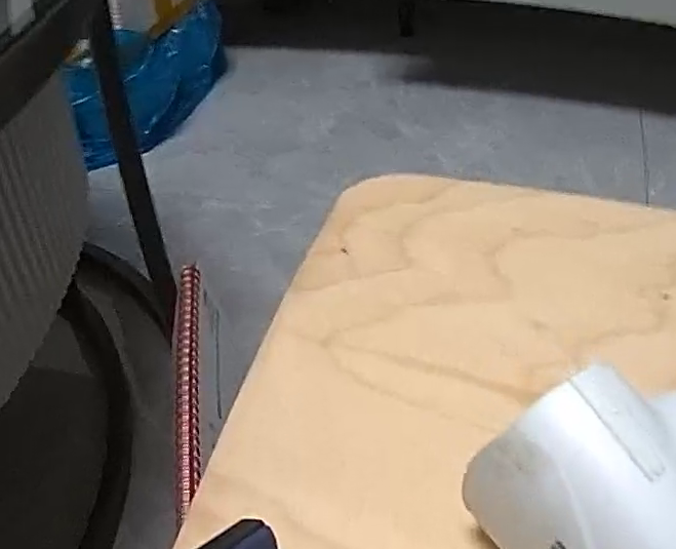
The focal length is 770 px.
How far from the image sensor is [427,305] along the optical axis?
25.3 cm

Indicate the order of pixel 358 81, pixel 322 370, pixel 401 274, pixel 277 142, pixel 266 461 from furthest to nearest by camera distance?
pixel 358 81 → pixel 277 142 → pixel 401 274 → pixel 322 370 → pixel 266 461

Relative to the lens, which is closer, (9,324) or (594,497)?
(594,497)

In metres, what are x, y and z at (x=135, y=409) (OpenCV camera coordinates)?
(-0.202, 0.126, 0.728)

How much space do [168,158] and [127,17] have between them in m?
0.209

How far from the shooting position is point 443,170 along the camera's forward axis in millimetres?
995

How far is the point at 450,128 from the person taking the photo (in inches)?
42.34

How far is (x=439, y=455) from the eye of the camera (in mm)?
206

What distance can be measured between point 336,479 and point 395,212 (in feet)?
0.400

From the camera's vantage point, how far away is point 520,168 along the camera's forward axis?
0.994 meters

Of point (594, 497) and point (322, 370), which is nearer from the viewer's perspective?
point (594, 497)

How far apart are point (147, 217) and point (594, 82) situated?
0.822 metres

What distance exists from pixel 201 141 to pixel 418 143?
1.023 ft

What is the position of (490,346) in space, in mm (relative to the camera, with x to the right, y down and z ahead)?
(48, 22, 236)

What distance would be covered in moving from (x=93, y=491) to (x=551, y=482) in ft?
1.994

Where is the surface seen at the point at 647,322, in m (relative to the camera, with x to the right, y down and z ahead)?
(0.102, 0.015, 0.239)

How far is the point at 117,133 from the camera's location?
588 millimetres

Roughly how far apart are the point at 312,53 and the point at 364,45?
0.303 ft

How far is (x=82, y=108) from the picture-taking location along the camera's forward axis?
1.000 m

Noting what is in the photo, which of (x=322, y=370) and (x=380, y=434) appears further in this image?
(x=322, y=370)

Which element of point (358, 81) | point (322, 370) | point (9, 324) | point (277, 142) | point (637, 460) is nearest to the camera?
point (637, 460)

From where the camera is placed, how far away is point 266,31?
1361 millimetres

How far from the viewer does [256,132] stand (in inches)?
43.36
